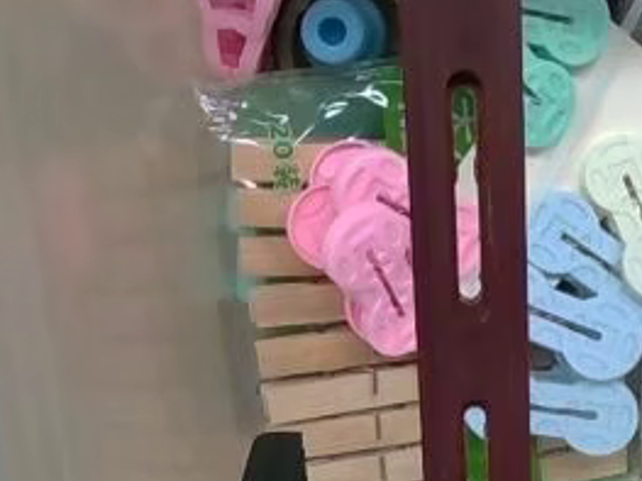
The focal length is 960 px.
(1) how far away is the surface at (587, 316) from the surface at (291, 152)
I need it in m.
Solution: Approx. 0.100 m.
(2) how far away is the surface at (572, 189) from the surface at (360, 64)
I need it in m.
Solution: Approx. 0.073 m.
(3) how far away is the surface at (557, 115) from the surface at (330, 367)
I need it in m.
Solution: Approx. 0.103 m.
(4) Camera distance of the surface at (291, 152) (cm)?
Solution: Approx. 29.4 cm.
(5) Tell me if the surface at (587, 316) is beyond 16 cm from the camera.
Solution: Yes.
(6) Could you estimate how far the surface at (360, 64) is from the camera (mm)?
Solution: Approx. 291 mm.
